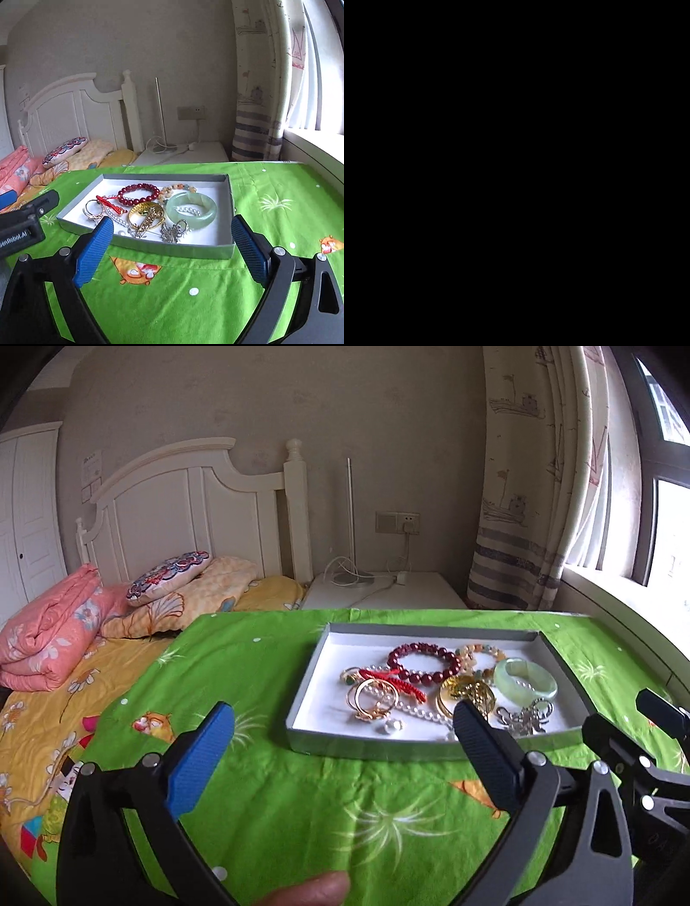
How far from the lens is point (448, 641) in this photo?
0.32m

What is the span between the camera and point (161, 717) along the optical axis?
0.23 m

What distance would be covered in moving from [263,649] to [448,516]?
93.5 cm

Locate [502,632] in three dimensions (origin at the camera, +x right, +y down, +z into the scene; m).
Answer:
(0.206, 0.004, 0.300)

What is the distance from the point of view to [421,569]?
105.8cm

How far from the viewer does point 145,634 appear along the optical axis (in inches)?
27.91

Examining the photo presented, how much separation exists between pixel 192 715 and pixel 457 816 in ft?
0.84

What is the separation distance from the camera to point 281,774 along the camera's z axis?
18.1 cm

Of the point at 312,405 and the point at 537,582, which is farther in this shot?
the point at 312,405

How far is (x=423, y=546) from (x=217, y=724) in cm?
106.1

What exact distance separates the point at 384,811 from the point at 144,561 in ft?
4.77

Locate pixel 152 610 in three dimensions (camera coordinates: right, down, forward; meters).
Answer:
(-0.635, -0.062, 0.711)

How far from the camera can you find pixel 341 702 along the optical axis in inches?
9.78

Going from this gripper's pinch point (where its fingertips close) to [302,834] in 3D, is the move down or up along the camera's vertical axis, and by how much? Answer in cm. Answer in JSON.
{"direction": "down", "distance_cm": 10.3}

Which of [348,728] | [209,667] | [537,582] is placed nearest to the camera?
[348,728]

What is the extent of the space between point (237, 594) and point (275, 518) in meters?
0.34

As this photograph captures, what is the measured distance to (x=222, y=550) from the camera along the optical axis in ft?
3.36

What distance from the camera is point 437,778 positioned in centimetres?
17.1

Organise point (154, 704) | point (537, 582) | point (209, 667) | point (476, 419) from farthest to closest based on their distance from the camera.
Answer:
point (476, 419)
point (537, 582)
point (209, 667)
point (154, 704)

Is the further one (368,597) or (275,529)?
(275,529)

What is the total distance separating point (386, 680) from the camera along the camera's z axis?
9.07 inches

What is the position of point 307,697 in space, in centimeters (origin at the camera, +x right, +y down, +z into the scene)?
(-3.4, 6.3, 23.8)

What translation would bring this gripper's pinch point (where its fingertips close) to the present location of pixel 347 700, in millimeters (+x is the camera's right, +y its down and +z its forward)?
(4, 27, 95)

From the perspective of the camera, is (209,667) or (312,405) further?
(312,405)

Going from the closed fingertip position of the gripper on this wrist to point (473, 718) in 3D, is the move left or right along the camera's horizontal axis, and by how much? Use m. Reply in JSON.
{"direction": "right", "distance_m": 0.050}

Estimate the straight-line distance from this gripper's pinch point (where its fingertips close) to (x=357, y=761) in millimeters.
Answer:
93

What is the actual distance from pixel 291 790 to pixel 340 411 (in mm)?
1124
